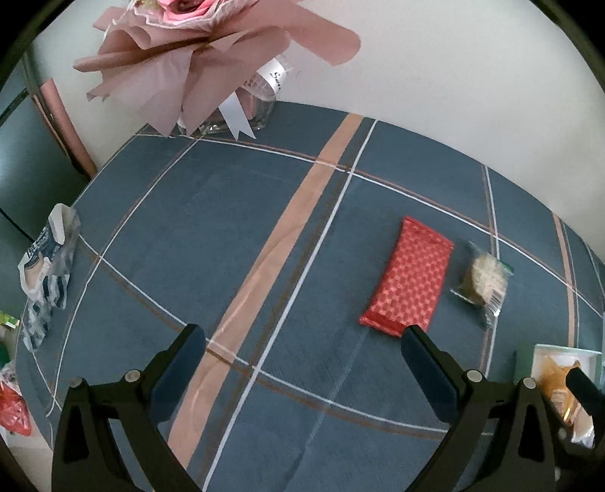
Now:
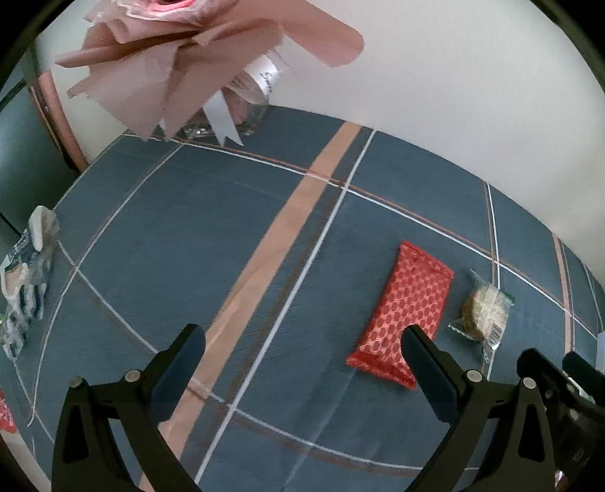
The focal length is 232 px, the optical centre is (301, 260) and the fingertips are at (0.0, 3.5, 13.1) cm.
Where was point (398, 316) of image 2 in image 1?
[404, 281]
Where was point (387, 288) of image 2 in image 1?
[392, 257]
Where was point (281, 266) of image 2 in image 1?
[297, 240]
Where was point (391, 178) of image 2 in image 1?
[393, 163]
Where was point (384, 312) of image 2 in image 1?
[391, 277]
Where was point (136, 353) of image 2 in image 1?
[164, 327]
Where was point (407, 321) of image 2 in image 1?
[412, 285]
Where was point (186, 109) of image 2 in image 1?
[204, 108]
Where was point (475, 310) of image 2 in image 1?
[474, 276]
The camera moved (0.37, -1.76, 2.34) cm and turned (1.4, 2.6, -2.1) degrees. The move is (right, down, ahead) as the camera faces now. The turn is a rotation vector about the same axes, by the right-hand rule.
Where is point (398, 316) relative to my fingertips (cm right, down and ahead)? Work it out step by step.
Match in image 1: (404, 281)
Lens distortion: too large to triangulate
Estimated depth ≈ 15.9 cm
Right of the camera ≈ 7.3 cm
Down from the camera ≈ 4.2 cm
From the fingertips = (right, down, depth) − fingertips = (7.3, 4.2, 15.9) − (0.0, 3.5, 13.1) = (7.3, 0.7, 2.8) cm
Between the fingers? no
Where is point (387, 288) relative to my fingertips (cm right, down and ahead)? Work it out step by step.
Match in image 1: (392, 257)
Lens distortion: too large to triangulate
Estimated depth ≈ 17.2 cm
Right of the camera ≈ 6.7 cm
Down from the camera ≈ 2.2 cm
From the fingertips = (right, down, depth) − fingertips = (6.7, 2.2, 17.2) − (0.0, 3.5, 13.1) = (6.7, -1.3, 4.1) cm
Between the fingers? no
